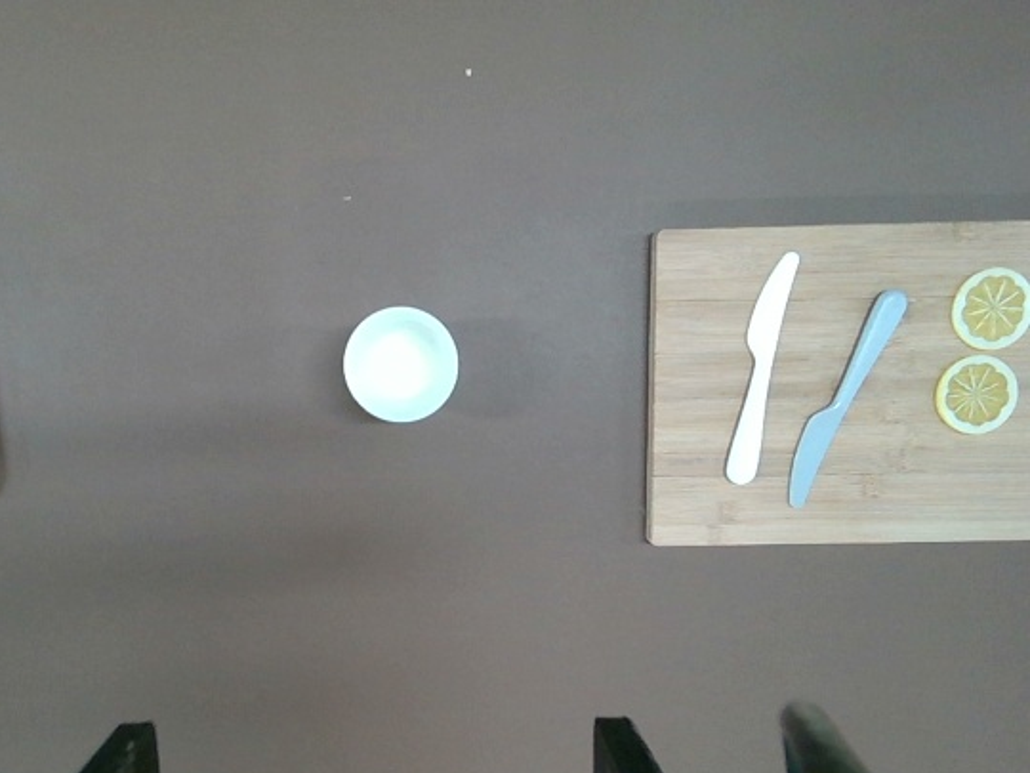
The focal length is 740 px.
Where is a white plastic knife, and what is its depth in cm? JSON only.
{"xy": [773, 300], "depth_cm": 53.8}
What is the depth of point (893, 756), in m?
0.60
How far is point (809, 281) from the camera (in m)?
0.54
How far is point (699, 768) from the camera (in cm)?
60.5
